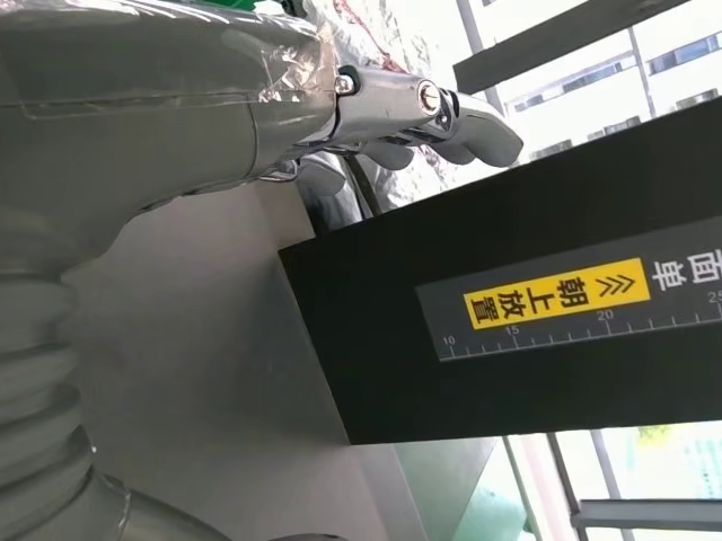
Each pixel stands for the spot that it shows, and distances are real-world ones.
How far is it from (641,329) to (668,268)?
0.094ft

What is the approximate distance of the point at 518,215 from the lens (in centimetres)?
21.9

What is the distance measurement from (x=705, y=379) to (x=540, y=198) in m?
0.102

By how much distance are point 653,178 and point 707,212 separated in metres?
0.024

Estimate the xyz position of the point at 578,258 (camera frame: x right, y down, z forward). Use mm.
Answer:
(96, -5, 207)

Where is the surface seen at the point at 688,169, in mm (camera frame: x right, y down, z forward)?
(127, -39, 178)

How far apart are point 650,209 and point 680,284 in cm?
3.3

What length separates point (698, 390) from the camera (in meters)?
0.191

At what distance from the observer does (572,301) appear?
0.697ft

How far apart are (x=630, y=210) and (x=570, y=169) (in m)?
0.030

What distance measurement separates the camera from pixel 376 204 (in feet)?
1.101

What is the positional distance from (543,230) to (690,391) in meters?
0.092

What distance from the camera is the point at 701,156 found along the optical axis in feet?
0.575

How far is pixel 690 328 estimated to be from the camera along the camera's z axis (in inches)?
7.42

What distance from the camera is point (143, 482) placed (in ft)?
0.642

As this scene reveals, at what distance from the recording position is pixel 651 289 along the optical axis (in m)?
0.194

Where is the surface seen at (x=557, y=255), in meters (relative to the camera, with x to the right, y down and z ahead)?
(0.088, -0.007, 0.212)

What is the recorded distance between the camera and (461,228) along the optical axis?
235 mm
